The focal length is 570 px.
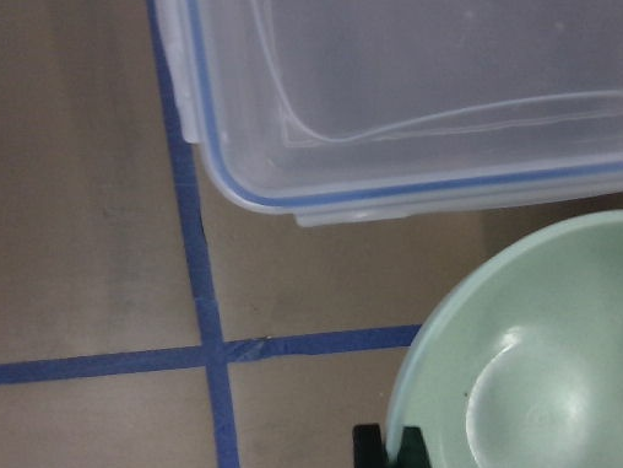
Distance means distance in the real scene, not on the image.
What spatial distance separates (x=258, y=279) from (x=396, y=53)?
4.42 inches

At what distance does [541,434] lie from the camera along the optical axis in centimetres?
19.4

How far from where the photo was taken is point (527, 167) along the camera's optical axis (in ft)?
0.54

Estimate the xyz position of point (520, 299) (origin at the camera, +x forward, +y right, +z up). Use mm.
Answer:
(181, 68, -21)

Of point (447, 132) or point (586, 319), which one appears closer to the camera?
point (586, 319)

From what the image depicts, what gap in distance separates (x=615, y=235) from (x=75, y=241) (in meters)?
0.21

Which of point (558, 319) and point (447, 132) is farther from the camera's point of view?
point (447, 132)

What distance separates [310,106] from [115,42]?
8.3 cm

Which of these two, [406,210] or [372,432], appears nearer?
[372,432]

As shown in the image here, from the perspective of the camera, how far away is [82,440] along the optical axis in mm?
269

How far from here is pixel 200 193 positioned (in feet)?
0.82

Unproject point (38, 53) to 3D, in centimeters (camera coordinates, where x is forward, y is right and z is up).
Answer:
(24.2, -11.1, 7.3)

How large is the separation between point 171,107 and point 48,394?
143 millimetres

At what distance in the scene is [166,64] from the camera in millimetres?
241

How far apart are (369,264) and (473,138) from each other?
0.229 feet

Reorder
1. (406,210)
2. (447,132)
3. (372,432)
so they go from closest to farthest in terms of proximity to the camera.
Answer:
(372,432) → (406,210) → (447,132)

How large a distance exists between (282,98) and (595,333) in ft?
0.49

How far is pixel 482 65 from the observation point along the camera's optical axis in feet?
0.77

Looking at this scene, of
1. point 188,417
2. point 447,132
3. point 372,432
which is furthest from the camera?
point 188,417

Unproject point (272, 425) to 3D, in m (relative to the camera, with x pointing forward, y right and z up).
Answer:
(0.264, -0.018, -0.089)

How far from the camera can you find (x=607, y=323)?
0.599 ft

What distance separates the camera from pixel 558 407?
19.4 centimetres

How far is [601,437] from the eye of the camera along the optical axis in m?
0.19
